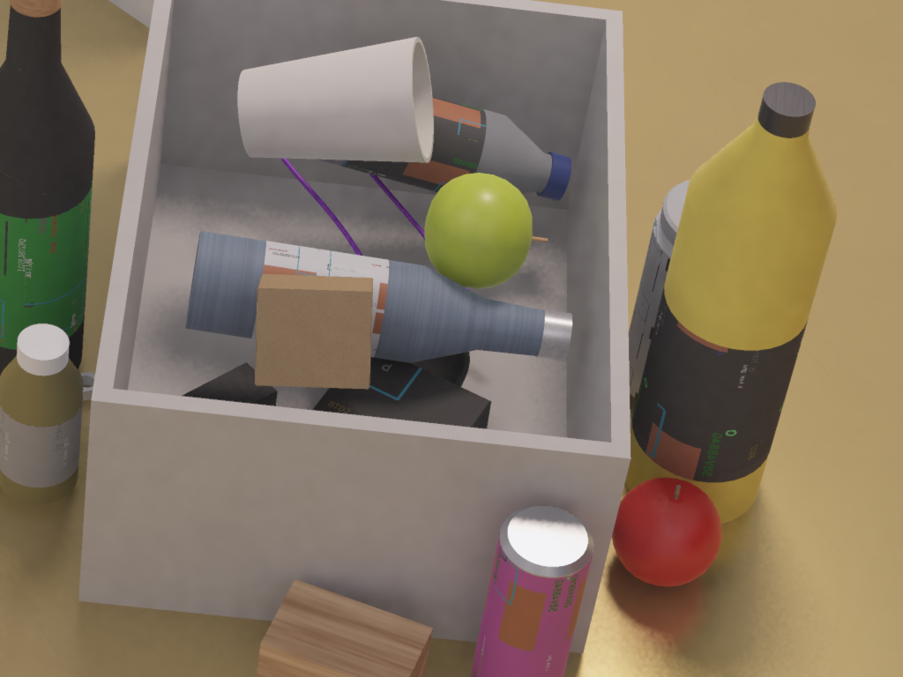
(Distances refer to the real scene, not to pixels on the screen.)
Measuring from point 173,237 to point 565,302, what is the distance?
10.36 inches

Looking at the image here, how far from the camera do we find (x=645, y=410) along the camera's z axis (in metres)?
1.882

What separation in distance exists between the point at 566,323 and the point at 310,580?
22.8 centimetres

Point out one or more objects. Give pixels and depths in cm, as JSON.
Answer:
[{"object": "cup", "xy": [341, 106], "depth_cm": 187.3}]

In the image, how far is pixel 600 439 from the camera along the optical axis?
1.766 meters

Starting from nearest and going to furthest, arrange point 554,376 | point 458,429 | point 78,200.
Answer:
point 458,429 → point 78,200 → point 554,376

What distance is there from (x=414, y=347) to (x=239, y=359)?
159mm

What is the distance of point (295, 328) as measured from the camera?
5.832 feet

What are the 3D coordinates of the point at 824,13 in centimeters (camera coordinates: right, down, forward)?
(27.9, -24.3, 230.1)

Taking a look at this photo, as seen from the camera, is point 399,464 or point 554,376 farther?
point 554,376

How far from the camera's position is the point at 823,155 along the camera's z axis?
2183 millimetres

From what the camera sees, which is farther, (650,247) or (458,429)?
(650,247)

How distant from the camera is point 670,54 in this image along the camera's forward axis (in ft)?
7.360

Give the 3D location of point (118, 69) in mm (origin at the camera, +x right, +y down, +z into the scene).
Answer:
(-233, -189, 2153)

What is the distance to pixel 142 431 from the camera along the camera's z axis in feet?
5.593

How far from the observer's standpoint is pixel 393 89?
6.118 feet

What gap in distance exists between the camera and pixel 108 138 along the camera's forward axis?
6.890 feet

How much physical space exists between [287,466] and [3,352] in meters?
0.260
